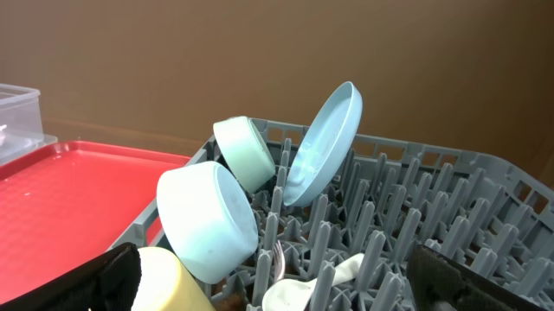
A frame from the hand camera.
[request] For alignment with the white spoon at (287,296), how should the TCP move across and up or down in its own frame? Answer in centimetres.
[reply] To line the gripper up with the white spoon at (287,296) in its own frame, it should move 1.1 centimetres right and 14.8 centimetres down.
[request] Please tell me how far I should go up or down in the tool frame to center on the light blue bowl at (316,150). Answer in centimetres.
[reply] In the gripper frame, the vertical correction needed to align with the light blue bowl at (316,150) is 9.8 centimetres down.
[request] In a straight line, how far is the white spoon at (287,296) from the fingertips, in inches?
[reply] roughly 7.1 inches
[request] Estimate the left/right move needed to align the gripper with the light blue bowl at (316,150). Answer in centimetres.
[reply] For the light blue bowl at (316,150): 6.0 centimetres right.
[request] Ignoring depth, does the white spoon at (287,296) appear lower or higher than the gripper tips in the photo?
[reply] In the photo, the white spoon at (287,296) appears lower than the gripper tips.
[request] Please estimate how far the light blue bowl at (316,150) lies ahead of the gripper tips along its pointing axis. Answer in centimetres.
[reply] 31.2 centimetres or so.
